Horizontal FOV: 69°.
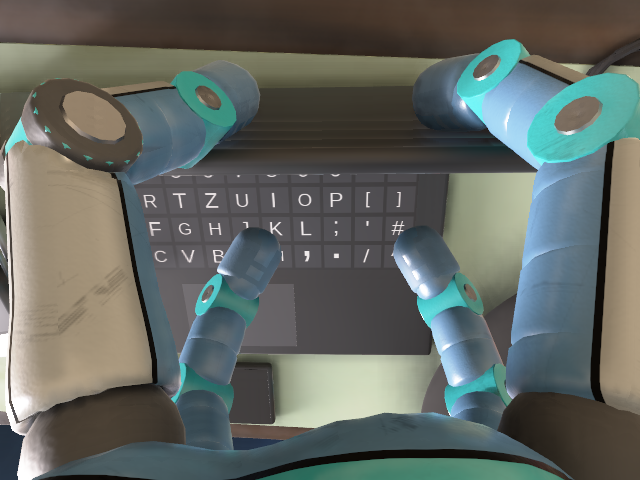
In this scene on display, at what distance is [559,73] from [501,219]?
0.973ft

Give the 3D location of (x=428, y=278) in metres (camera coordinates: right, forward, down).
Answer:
(0.031, 0.131, 0.011)

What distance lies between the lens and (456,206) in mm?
347

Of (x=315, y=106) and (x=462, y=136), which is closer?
(x=462, y=136)

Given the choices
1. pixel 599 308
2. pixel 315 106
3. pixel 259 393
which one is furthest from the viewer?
pixel 259 393

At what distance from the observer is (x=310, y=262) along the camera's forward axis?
35.8 cm

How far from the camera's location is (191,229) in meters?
0.35

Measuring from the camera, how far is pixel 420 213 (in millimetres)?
338

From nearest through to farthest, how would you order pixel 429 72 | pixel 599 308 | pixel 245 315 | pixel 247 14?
1. pixel 599 308
2. pixel 429 72
3. pixel 245 315
4. pixel 247 14

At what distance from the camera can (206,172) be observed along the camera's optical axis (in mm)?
96

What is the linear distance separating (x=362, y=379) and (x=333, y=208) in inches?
6.90

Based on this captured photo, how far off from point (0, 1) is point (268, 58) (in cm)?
17.7

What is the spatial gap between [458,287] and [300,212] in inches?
8.74

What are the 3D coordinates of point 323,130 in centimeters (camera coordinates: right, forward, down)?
(0.1, 11.7, -2.8)

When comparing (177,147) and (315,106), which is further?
(315,106)

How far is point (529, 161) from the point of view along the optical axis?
0.243 ft

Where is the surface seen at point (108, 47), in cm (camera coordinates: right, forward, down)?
(-14.1, 30.8, -12.8)

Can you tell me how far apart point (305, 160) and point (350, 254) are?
26.3 cm

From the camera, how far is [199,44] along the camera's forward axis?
0.31 meters

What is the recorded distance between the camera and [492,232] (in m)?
0.35

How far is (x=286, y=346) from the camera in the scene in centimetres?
39.5

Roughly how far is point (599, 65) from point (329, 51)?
0.572 ft

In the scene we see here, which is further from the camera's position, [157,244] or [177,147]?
[157,244]
